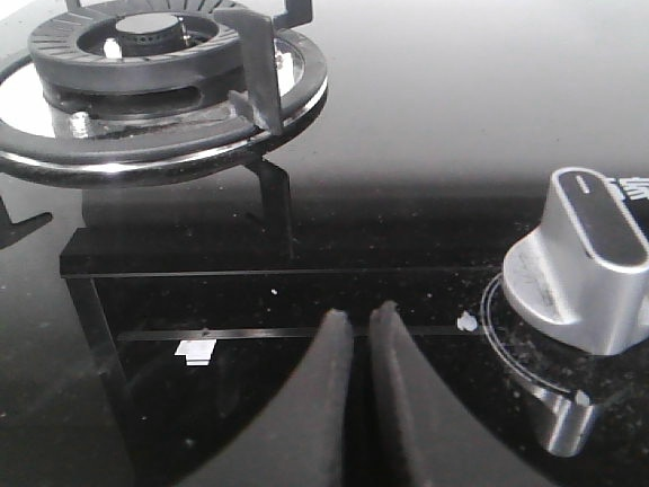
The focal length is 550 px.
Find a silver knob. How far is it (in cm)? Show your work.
Location: (581, 283)
Edges: (554, 337), (627, 209)
Size in the image = √((627 - 554)² + (337 - 209)²) = 147 px
Physical size ≈ 4.2 cm
Depth = focal length · physical size / size in the image = 550 · 4.2 / 147 = 15.7 cm
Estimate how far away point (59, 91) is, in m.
0.278
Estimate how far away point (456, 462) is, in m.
0.061
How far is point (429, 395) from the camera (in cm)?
7.6
